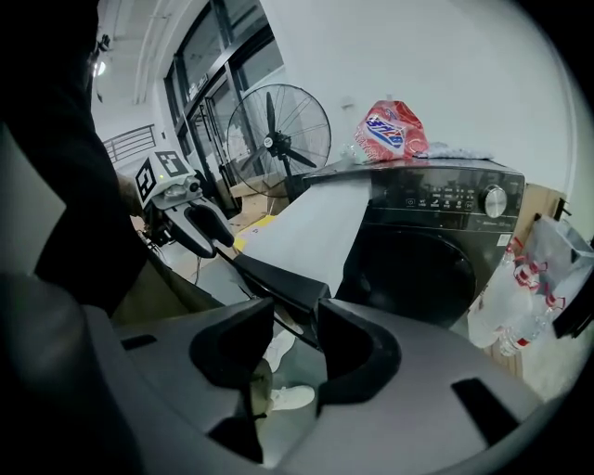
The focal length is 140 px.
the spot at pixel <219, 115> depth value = 171 cm
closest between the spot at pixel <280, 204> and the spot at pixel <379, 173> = The spot at pixel <379, 173>
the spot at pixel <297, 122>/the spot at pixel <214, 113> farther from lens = The spot at pixel <214, 113>
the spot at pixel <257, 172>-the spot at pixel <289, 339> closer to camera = The spot at pixel <289, 339>
